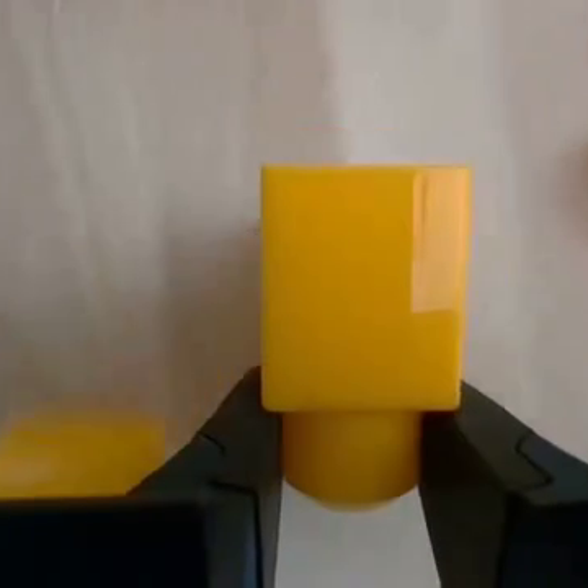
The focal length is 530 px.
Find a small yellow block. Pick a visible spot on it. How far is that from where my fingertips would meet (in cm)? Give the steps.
Where the fingertips would meet: at (348, 386), depth ≈ 10.9 cm
Small yellow block: at (366, 226), depth ≈ 7.7 cm
Forward = object depth − fingertip depth = 7.7 − 10.9 = -3.2 cm
Right of the fingertips ≈ 0.0 cm
Down from the fingertips ≈ -2.9 cm
Distance = √(forward² + right² + down²) = √((-3.2)² + 0.0² + (-2.9)²) = 4.3 cm
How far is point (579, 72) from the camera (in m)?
0.150
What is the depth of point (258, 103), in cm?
12.8
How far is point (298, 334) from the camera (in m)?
0.079
